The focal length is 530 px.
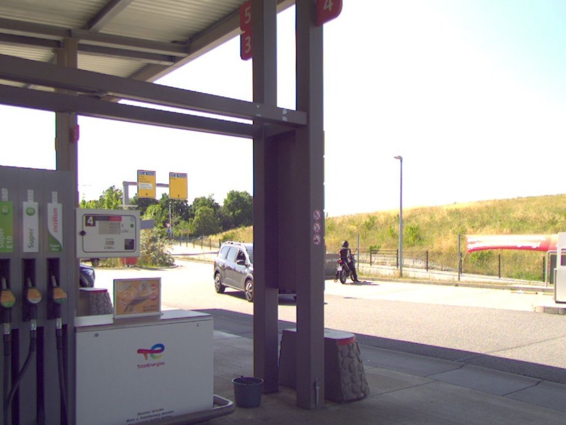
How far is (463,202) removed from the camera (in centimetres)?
5940

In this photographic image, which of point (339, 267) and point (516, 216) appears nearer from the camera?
point (339, 267)

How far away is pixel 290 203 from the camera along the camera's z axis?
5.57 metres

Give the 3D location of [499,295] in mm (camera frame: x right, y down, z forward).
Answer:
(6424, 2405, 16105)

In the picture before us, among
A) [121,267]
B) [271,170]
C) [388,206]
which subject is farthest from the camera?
[388,206]

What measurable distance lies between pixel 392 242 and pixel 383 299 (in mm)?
35499

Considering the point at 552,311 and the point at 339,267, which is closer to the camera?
the point at 552,311

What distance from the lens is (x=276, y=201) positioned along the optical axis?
566 cm

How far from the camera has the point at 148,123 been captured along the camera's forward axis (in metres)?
4.85

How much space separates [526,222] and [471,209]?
6.92m

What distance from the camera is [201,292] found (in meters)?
17.5

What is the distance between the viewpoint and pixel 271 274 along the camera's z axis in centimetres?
553

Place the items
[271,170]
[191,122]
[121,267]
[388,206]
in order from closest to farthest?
[191,122], [271,170], [121,267], [388,206]

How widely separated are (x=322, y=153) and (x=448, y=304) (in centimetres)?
1001

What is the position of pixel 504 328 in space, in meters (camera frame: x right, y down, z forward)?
(4.06, 2.07, 9.93)

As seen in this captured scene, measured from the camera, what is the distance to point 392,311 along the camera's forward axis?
41.4 feet

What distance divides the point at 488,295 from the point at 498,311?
4.10 meters

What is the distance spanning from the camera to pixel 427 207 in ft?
195

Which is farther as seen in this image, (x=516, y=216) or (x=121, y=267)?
(x=516, y=216)

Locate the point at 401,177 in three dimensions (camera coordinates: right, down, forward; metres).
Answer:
(5.02, -1.40, 23.01)

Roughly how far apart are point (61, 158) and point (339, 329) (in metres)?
6.67

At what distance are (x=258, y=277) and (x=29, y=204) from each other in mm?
2617

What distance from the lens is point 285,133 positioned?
5561 millimetres
